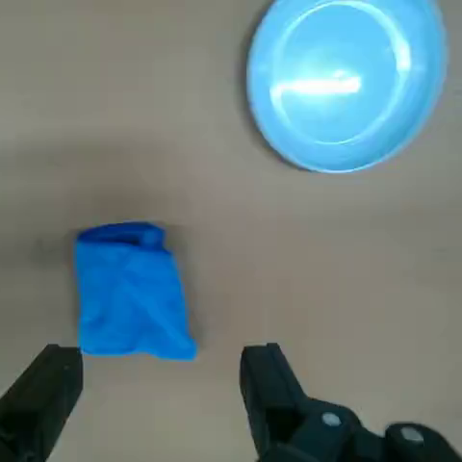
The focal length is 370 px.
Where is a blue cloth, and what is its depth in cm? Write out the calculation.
Pixel: (131, 292)
Endpoints: (130, 222), (138, 353)
Size in the image = sqrt((138 - 130)^2 + (353 - 222)^2) = 131 px
Physical size ≈ 16.0 cm
Depth = focal length * physical size / size in the image = 370 * 16.0 / 131 = 45.2 cm
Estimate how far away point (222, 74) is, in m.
0.388
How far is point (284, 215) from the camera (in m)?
0.435
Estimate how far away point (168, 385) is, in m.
0.493
